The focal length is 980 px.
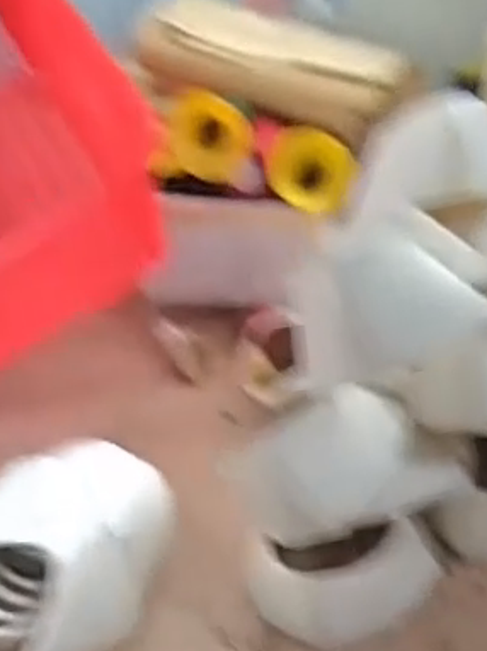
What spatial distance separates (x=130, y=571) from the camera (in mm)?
572

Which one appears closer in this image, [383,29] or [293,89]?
[293,89]

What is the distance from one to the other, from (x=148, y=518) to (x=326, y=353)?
167mm

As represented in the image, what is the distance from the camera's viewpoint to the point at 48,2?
849mm

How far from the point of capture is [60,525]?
574mm

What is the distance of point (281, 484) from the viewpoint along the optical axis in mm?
504

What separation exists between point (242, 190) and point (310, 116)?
0.10 meters

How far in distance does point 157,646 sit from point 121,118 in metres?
0.36

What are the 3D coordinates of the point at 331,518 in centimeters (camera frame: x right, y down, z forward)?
(4.6, 10.2, 51.1)

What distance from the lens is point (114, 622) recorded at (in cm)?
55.5

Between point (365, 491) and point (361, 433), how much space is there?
0.105 feet

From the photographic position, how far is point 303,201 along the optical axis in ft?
2.69

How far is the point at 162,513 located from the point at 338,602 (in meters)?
0.13

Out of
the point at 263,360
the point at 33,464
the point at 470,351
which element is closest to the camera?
the point at 470,351

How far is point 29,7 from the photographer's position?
34.83 inches

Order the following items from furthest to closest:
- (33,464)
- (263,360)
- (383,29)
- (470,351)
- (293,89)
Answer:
(383,29) > (293,89) > (263,360) > (33,464) > (470,351)

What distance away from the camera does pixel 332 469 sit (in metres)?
0.51

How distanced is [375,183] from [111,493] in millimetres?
292

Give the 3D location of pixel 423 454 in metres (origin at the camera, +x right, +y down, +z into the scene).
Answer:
(0.106, 0.076, 0.568)

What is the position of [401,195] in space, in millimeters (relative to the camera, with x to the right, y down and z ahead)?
(112, -92, 702)

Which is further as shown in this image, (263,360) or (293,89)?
(293,89)

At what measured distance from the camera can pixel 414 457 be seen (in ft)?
1.85
